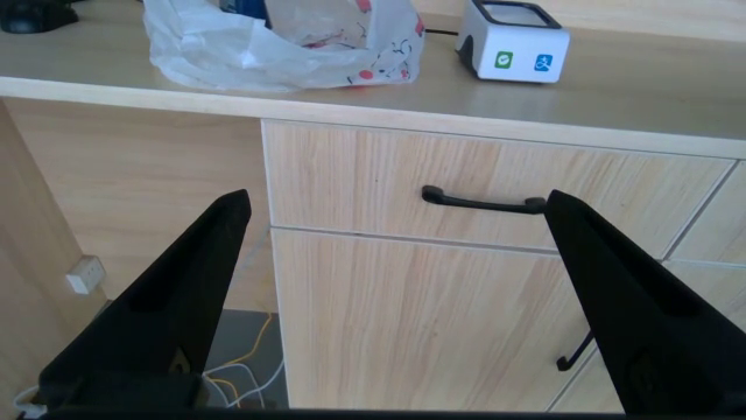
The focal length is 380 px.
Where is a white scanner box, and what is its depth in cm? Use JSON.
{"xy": [514, 41], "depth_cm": 40.3}
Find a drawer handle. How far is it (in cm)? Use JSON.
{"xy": [434, 196], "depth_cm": 38.7}
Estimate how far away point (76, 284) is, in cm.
112.4
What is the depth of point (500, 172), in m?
0.380
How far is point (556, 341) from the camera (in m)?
0.551
